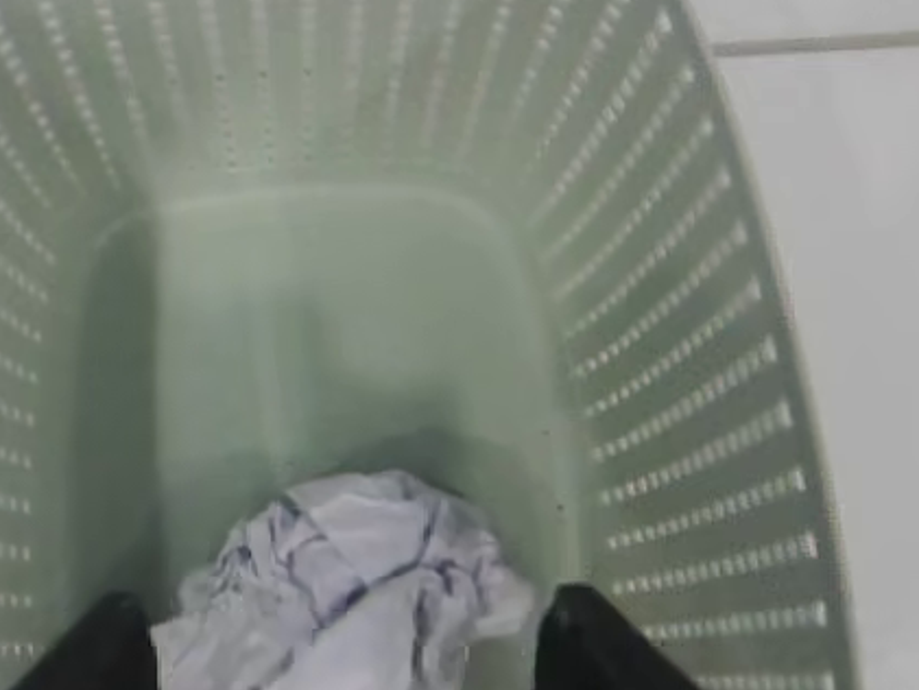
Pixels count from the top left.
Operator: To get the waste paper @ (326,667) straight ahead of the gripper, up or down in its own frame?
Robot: down
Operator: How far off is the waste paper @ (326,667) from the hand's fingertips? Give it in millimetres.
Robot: 84 mm
